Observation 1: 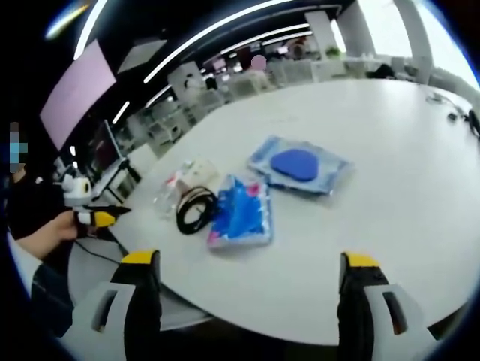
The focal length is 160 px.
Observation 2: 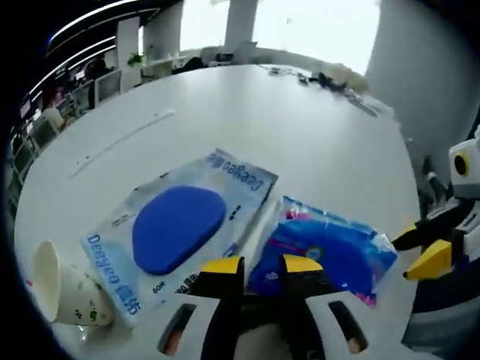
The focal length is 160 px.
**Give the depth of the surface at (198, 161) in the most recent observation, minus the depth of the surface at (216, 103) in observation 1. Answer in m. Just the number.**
-2.79

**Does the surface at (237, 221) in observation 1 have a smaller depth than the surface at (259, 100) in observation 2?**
yes

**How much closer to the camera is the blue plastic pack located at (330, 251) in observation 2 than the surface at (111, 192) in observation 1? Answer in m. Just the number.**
1.15

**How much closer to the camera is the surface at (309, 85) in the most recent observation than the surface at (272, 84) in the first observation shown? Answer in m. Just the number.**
1.50

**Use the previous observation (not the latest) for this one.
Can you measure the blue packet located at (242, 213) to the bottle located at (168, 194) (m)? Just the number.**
0.23

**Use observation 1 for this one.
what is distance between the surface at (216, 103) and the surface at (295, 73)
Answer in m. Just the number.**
1.86

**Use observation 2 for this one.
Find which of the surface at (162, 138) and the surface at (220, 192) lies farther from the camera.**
surface at (162, 138)

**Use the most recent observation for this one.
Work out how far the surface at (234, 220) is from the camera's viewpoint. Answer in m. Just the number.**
0.16

